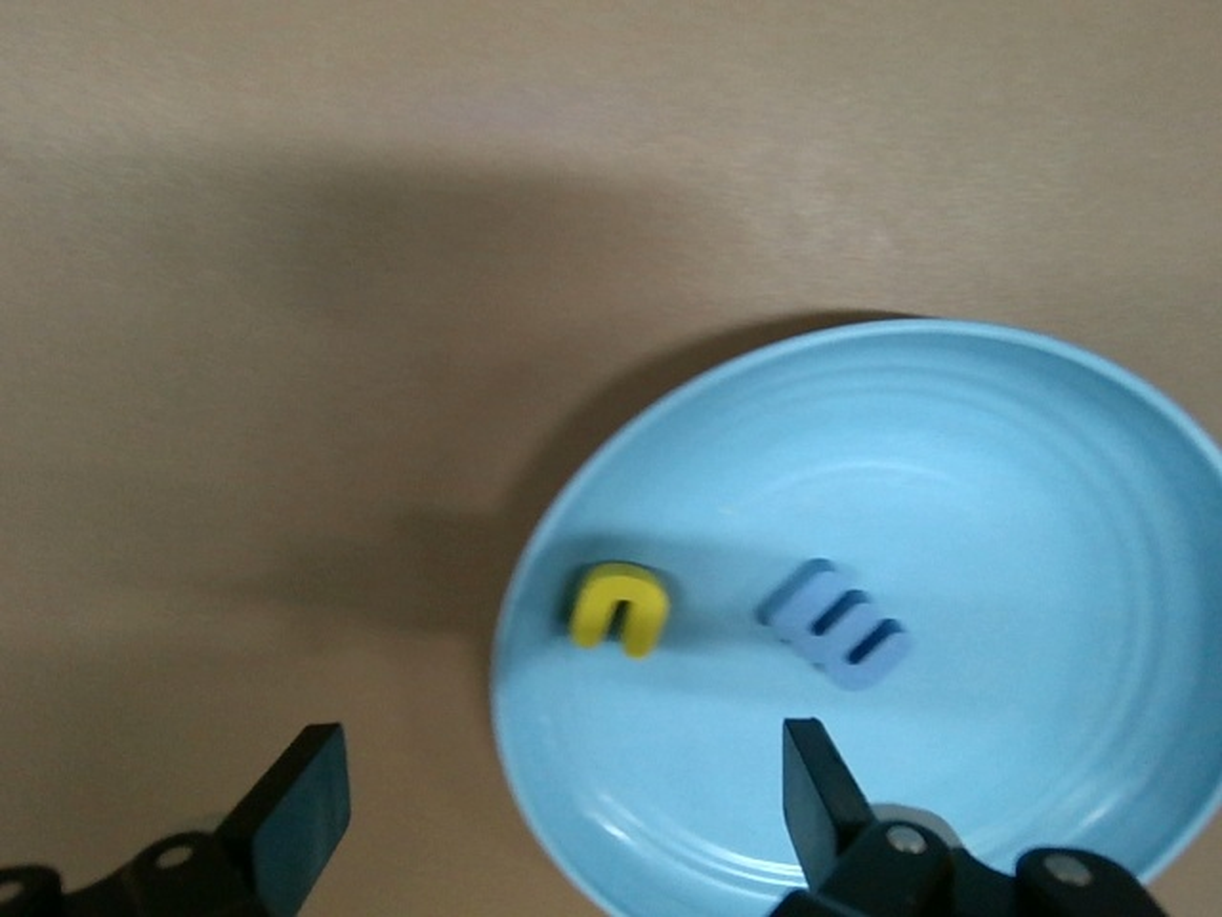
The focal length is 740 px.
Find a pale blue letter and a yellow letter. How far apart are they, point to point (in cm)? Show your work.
Pale blue letter: at (837, 627), depth ≈ 19.9 cm
Yellow letter: at (619, 579), depth ≈ 19.4 cm
Difference in the image plane ≈ 6.0 cm
Depth difference = 19.9 − 19.4 = 0.5 cm
Total distance = √(difference in the image plane² + depth difference²) = √(6.0² + 0.5²) = 6.0 cm
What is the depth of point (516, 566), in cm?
20.4
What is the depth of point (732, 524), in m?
0.20
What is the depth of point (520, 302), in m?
0.18
